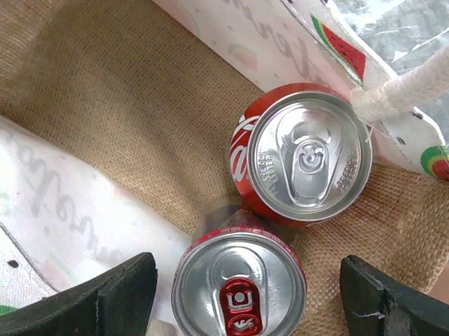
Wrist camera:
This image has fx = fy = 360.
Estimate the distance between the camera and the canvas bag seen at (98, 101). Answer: Roughly 240 mm
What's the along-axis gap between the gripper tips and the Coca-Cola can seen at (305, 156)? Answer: Roughly 33 mm
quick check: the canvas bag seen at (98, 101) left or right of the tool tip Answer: Left
